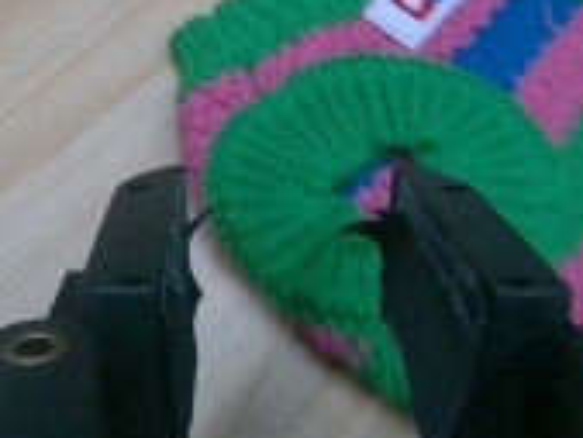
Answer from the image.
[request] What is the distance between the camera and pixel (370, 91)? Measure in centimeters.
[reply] around 15.9 centimetres
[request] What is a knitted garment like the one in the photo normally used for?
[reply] Wearing to keep warm
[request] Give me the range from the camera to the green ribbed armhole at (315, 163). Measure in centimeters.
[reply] around 15.2 centimetres
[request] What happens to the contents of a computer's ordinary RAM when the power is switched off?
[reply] The contents are lost, because ordinary RAM needs power to keep its data.
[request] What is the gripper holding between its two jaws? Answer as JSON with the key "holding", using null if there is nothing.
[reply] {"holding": null}
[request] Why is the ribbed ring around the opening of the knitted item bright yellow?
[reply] It isn't yellow; it's green
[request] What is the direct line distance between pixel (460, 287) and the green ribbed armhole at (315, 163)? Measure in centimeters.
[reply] around 7.5 centimetres
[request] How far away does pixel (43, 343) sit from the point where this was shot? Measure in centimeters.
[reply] around 7.1 centimetres
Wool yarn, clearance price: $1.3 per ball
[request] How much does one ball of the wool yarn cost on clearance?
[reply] $1.3
